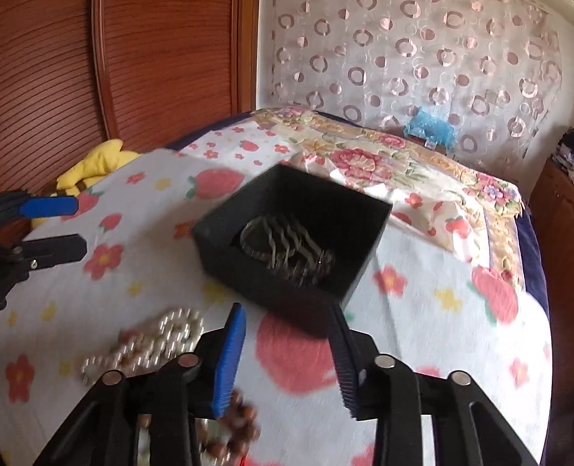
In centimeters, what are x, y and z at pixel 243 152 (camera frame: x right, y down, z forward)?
(-16.1, -29.9, 93.2)

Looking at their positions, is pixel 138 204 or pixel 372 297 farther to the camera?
pixel 138 204

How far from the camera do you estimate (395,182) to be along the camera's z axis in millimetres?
914

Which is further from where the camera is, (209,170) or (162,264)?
(209,170)

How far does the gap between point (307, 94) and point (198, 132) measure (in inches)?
51.04

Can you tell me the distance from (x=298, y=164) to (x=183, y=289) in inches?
30.27

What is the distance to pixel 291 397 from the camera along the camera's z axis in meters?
0.154

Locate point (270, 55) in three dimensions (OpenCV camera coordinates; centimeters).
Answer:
(-13.5, -152.2, 185.6)

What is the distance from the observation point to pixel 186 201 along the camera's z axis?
31.3cm

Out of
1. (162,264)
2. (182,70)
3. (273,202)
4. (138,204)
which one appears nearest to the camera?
(162,264)

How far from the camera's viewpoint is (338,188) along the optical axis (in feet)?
0.806

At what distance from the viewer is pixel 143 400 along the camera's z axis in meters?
0.055

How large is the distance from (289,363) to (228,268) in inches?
3.37

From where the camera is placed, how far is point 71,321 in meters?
0.176

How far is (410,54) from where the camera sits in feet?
4.510

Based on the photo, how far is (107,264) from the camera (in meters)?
0.231

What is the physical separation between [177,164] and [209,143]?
577 mm

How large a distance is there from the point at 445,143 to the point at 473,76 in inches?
22.94

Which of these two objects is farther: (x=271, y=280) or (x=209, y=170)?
(x=209, y=170)

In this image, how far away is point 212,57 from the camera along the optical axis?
0.967 metres

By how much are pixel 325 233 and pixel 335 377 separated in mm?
146

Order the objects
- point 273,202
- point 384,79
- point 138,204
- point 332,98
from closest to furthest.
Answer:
point 273,202 → point 138,204 → point 384,79 → point 332,98

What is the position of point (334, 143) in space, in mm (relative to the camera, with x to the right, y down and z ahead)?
(216, -414, 1146)
